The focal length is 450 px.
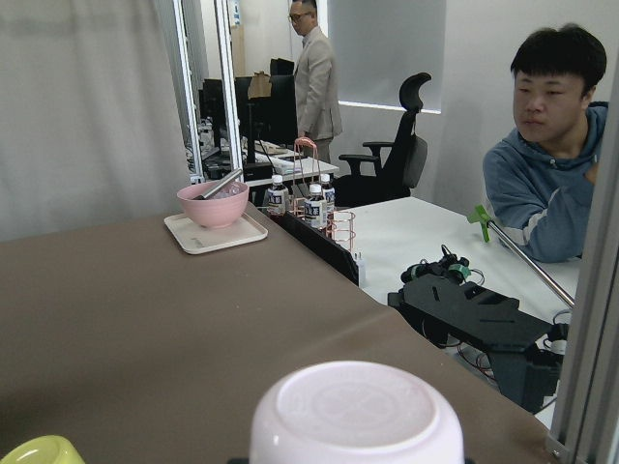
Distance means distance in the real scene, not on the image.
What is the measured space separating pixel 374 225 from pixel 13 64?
54.82 inches

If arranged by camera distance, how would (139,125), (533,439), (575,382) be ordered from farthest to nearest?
(139,125) > (533,439) > (575,382)

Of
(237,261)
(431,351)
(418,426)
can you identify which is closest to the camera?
(418,426)

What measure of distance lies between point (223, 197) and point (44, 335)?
0.614 metres

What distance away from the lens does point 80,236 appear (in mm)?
1229

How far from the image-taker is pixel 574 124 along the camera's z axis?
1132 mm

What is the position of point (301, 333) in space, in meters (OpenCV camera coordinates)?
(-0.016, 0.171, 0.745)

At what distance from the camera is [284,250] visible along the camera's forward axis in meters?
1.071

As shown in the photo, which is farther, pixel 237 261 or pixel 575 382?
pixel 237 261

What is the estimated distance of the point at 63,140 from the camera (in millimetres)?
1710

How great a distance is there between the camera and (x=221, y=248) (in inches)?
43.35

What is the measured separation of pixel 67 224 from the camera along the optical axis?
1794 millimetres

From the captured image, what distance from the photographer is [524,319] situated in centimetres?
71.1

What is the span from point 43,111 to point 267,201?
958 millimetres

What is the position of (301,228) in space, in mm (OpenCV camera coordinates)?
(-23, -5, 1115)

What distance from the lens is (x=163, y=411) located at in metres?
0.591

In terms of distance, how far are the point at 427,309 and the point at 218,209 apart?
2.094ft

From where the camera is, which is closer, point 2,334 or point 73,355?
point 73,355

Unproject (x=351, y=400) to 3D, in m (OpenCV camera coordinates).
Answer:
(0.011, 0.046, 0.122)

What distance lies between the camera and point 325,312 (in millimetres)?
804

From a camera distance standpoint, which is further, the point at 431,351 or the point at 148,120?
the point at 148,120

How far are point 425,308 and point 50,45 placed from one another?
1.631m

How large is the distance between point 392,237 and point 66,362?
951mm
